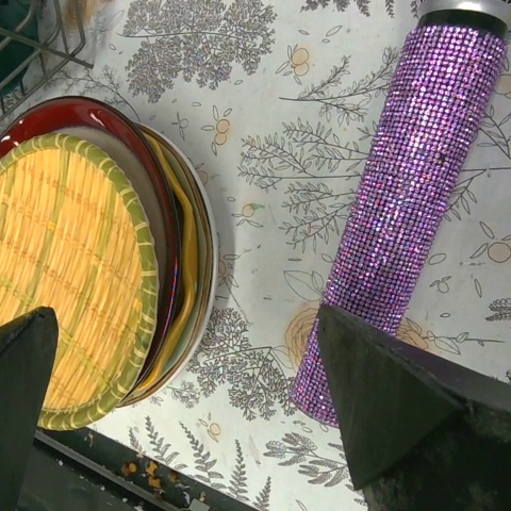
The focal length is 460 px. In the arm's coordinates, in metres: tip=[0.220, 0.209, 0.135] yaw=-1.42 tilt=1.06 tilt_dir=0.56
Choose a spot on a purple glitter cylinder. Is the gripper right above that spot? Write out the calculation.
Purple glitter cylinder: at (451, 55)
Going straight down, the gripper lands at: (326, 303)
Gap right in the picture ≈ 0.070 m
Gap up in the picture ≈ 0.102 m
Picture right, in the arm's axes = (cos(yaw), sin(yaw)) = (cos(-1.42), sin(-1.42)) = (0.150, -0.989)
Picture up, in the arm's axes = (-sin(yaw), cos(yaw)) = (0.989, 0.150)
Move = gap right × picture right + gap up × picture up = 0.070 × (0.150, -0.989) + 0.102 × (0.989, 0.150) = (0.111, -0.054) m
Target = tip + move = (0.220, 0.209) + (0.111, -0.054) = (0.331, 0.155) m
Distance to move = √(0.111² + (-0.054)²) = 0.123 m
Lined up (within 0.02 m)? 0.123 ≥ 0.02, so no
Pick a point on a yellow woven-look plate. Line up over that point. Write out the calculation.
Yellow woven-look plate: at (56, 244)
Going straight down, the gripper lands at: (326, 303)
Gap right in the picture ≈ -0.148 m
Gap up in the picture ≈ 0.037 m
Picture right, in the arm's axes = (cos(yaw), sin(yaw)) = (cos(-1.42), sin(-1.42)) = (0.150, -0.989)
Picture up, in the arm's axes = (-sin(yaw), cos(yaw)) = (0.989, 0.150)
Move = gap right × picture right + gap up × picture up = -0.148 × (0.150, -0.989) + 0.037 × (0.989, 0.150) = (0.014, 0.152) m
Target = tip + move = (0.220, 0.209) + (0.014, 0.152) = (0.234, 0.361) m
Distance to move = √(0.014² + 0.152²) = 0.153 m
Lined up to begin with (within 0.02 m)? 0.153 ≥ 0.02, so no
